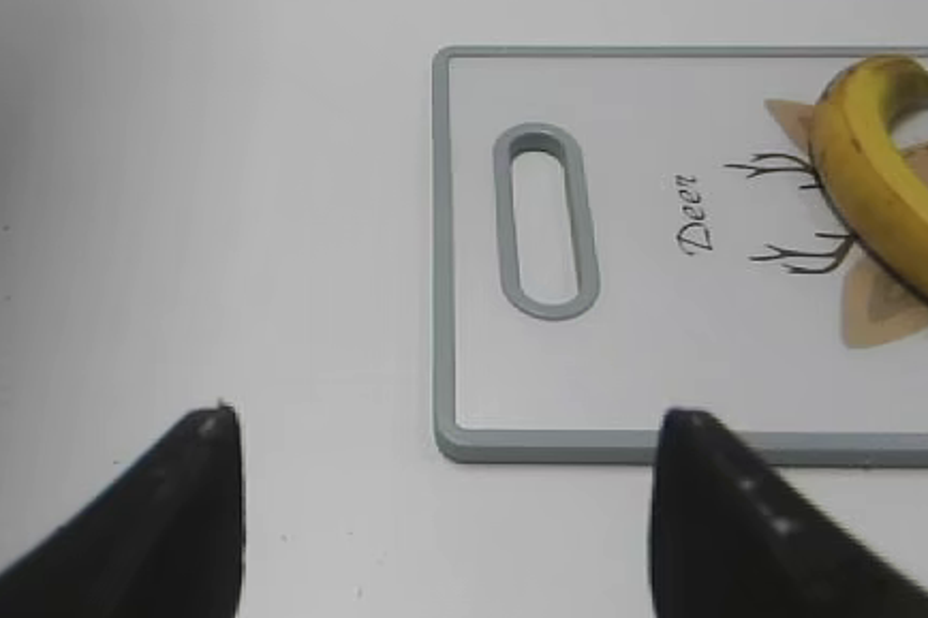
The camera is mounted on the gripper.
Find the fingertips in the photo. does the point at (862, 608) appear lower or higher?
lower
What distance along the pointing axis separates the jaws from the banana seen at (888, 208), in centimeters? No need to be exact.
30 centimeters
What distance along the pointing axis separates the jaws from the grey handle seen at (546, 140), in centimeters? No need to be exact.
37 centimeters
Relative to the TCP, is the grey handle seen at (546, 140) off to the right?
yes
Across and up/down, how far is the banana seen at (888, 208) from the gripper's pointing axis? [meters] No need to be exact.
0.18 meters right and 0.08 meters down
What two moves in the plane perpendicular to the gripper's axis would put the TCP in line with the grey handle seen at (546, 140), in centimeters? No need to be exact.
5 centimeters right and 7 centimeters down
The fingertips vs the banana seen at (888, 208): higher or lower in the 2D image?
lower
